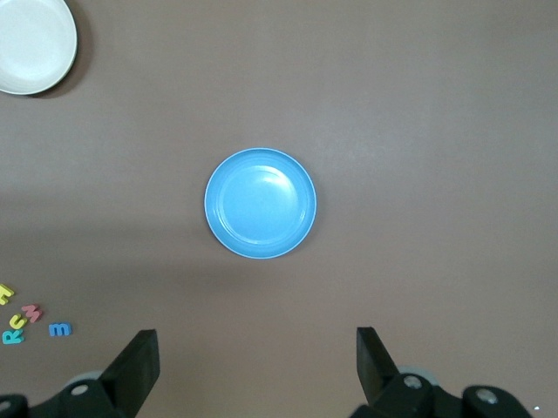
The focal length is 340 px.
- Is the cream-white plate at x=35, y=44 nearer than 1000 mm to the camera or not? Reply YES or NO.
- YES
- What distance is the blue plate at x=260, y=203 from the camera at? Answer in millimeters.
- 615 mm
- What is the direct line distance between the blue plate at x=260, y=203 and the cream-white plate at x=35, y=44? Answer in millimeters.
- 489 mm
- Distance of pixel x=493, y=67 from the lens? Answer in millimeters.
- 597 mm
- In this picture, how far from the camera is pixel x=195, y=86? Answer in millimeters.
- 603 mm
- Estimate how far pixel x=137, y=247 lies from pixel x=241, y=242 in the physical scene. Answer in millimeters.
- 197 mm
- What's the straight distance from pixel x=473, y=278 over to pixel x=195, y=86? Answer in millimeters.
- 624 mm
- At what distance from the camera does pixel x=241, y=242 appear? Answer in millimeters.
- 616 mm
